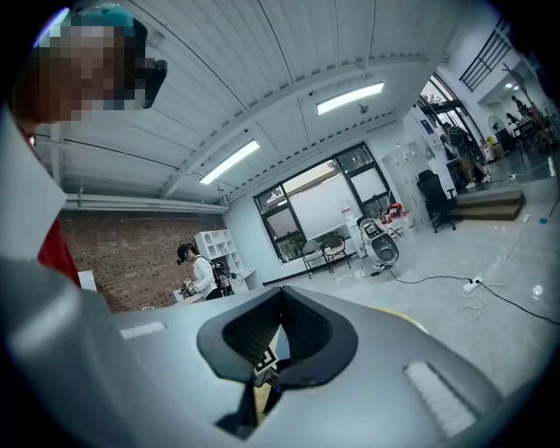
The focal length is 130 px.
How far is pixel (x=306, y=158) beyond pixel (x=171, y=255) as seen from the camera?
about 1.0 m
How far is pixel (x=238, y=234) beyond pixel (x=324, y=259) as seen from the camera?
about 0.8 m
Tell me if pixel (x=208, y=256) is beyond 1 m from the camera. (yes/no)
yes
I need to know if pixel (x=191, y=273) is closer than 1 m to the camera. (yes/no)
no
Can you estimate how far pixel (x=171, y=255) is from pixel (x=324, y=259)?
about 3.3 m
What's the z-distance of pixel (x=399, y=232) from the camera?
about 2.4 m
Next, the distance between pixel (x=399, y=232) and pixel (x=238, y=234).
about 4.2 m
